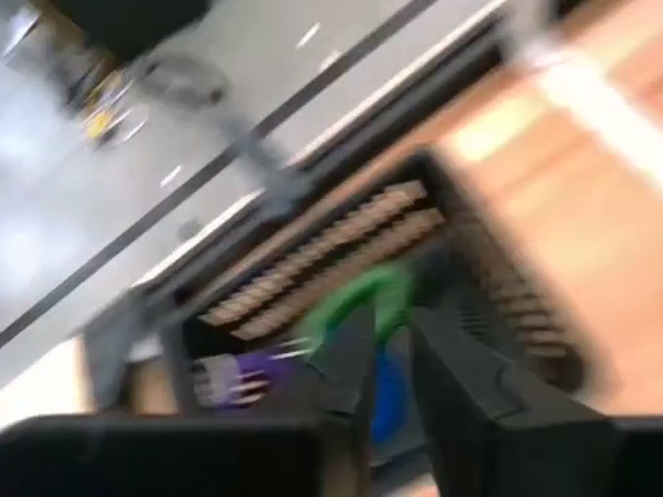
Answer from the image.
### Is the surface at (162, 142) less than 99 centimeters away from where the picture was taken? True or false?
false

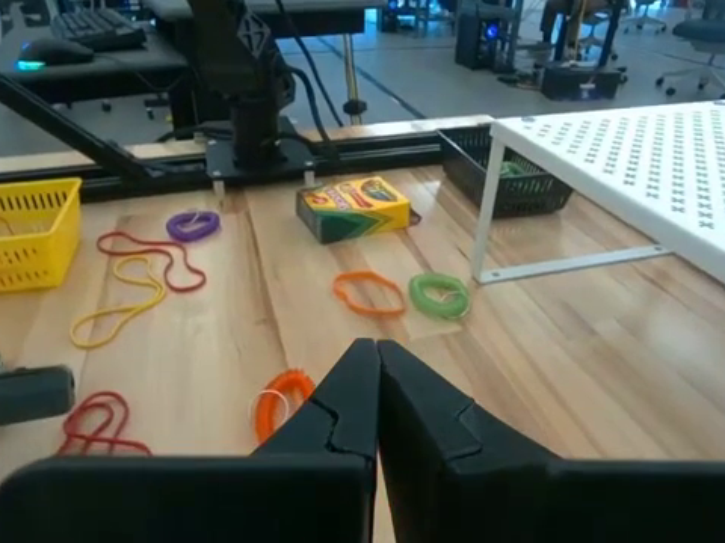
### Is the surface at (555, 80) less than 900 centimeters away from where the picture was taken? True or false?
true

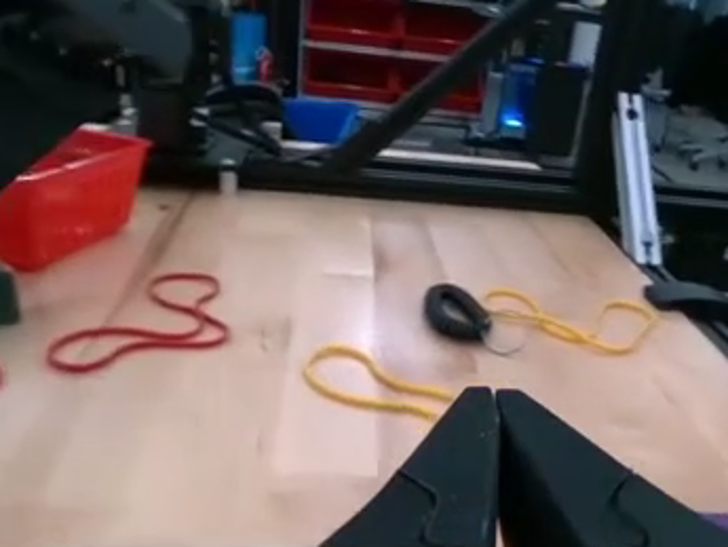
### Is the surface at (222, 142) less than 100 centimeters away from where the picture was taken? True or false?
true

